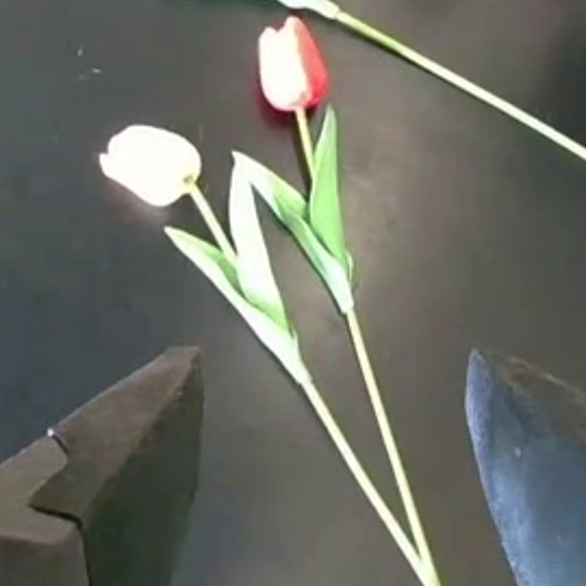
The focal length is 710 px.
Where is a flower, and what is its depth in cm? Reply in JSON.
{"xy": [153, 161], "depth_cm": 35.4}
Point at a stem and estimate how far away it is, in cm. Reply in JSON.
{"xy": [346, 18], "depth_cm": 40.3}
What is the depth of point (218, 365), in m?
0.352
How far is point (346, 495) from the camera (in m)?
0.341
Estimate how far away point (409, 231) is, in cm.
37.7
